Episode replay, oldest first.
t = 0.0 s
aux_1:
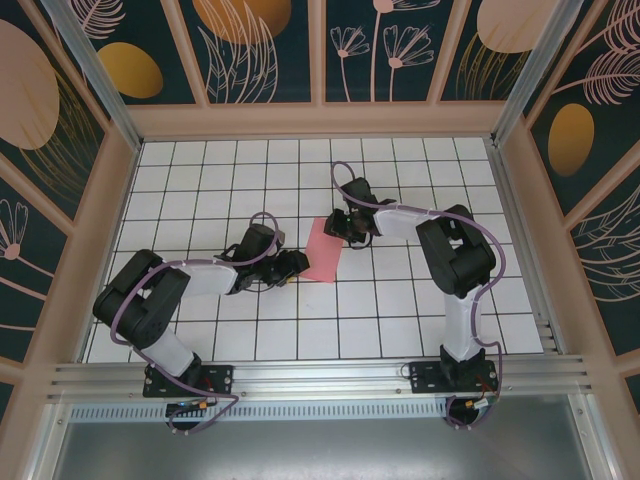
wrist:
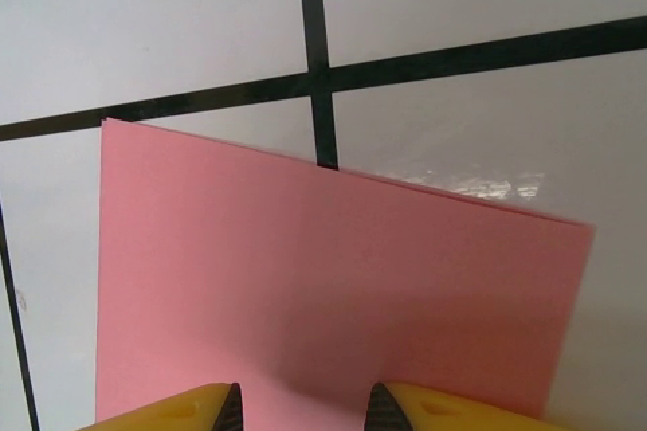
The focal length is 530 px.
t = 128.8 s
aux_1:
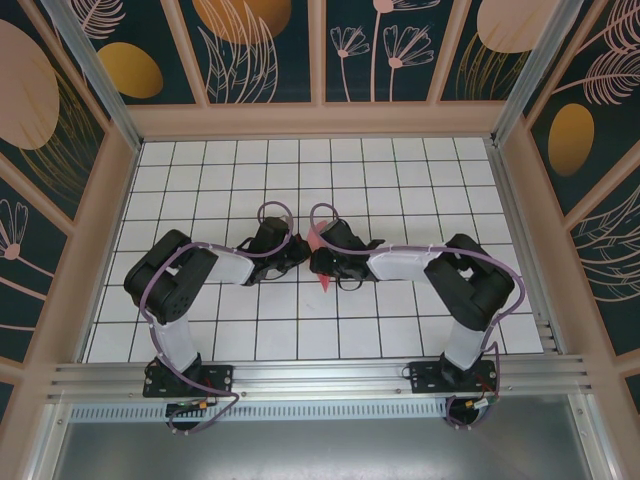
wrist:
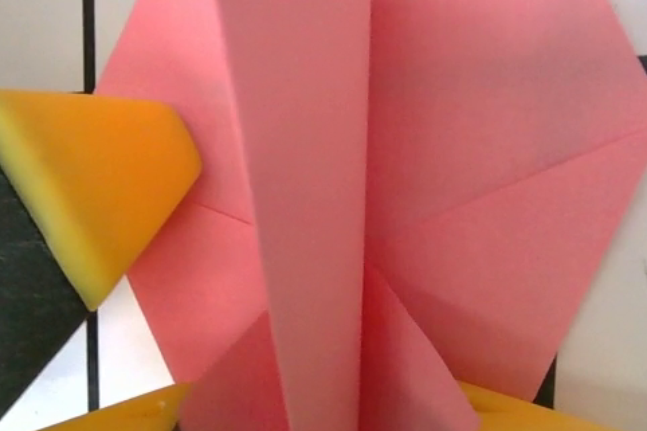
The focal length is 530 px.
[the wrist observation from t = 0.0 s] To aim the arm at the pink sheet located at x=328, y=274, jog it 0.3 cm to the right and 2.1 cm up.
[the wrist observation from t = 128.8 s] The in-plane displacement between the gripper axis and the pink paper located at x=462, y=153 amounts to 2.4 cm to the right and 4.3 cm up.
